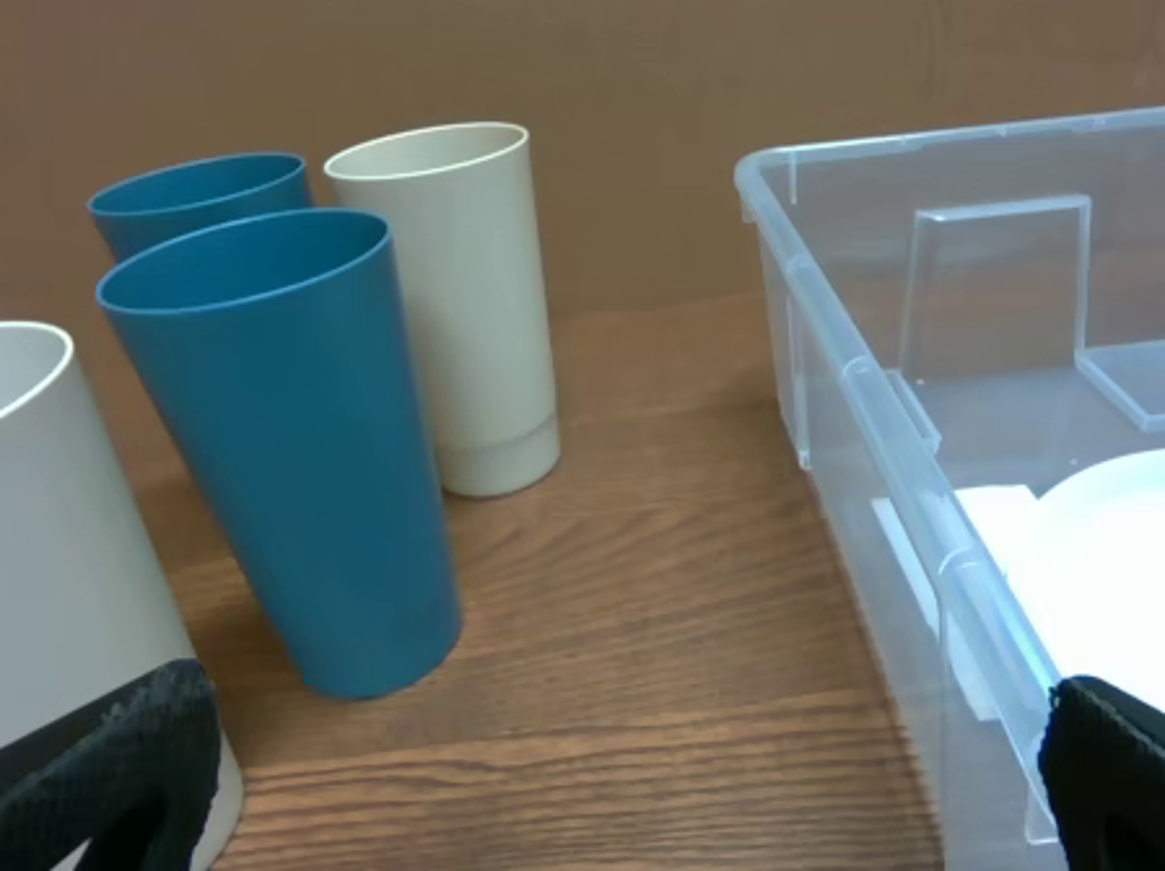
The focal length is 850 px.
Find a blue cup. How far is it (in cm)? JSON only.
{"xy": [252, 309], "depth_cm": 23.1}
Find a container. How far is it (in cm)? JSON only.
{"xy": [1041, 317], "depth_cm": 46.4}
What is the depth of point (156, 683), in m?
0.085
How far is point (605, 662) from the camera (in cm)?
32.4
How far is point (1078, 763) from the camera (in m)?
0.089
